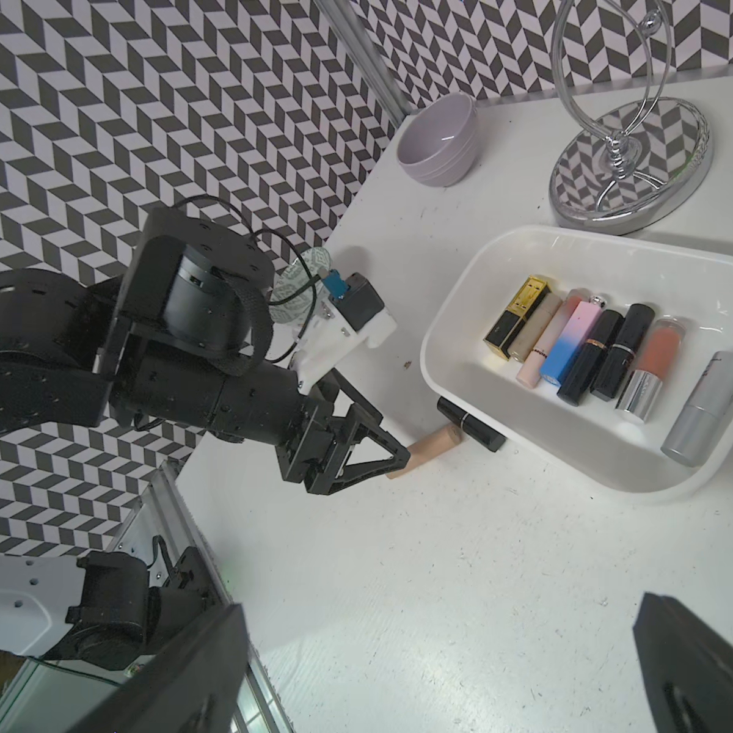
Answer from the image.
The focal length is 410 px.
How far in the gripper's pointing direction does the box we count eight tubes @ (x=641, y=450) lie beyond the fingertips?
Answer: about 18.9 centimetres
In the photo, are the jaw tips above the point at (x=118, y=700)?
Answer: yes
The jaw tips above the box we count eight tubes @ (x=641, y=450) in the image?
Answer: no
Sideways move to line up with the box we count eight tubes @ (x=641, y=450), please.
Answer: 16.3 centimetres to the right
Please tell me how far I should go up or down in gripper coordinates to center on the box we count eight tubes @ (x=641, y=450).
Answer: 8.7 centimetres down
